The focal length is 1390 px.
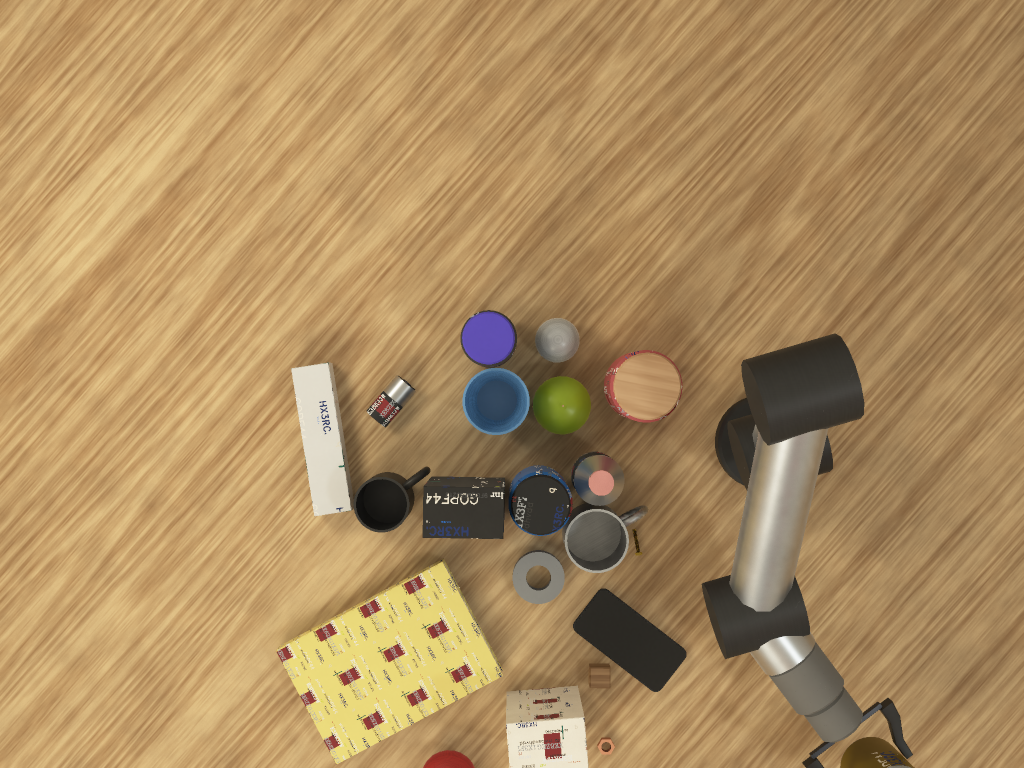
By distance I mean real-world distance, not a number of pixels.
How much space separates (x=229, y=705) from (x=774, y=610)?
2.345 feet

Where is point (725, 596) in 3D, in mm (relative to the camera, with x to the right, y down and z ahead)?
(243, 242, 1582)

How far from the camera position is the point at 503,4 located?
178.8 centimetres

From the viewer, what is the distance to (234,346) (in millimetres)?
1789

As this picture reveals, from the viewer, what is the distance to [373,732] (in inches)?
69.14

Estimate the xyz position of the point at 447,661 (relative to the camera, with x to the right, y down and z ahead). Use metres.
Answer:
(-0.082, 0.351, 1.756)

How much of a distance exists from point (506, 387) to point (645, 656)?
0.39 meters

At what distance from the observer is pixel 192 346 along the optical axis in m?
1.79

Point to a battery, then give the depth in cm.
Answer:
(391,401), 175.6 cm

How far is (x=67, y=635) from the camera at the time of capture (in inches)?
70.47

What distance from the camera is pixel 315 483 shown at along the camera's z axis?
1.75 meters

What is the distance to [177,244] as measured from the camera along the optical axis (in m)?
1.79

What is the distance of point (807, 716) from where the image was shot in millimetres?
1619

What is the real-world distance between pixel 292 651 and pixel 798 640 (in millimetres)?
630

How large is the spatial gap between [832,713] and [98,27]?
4.091 feet
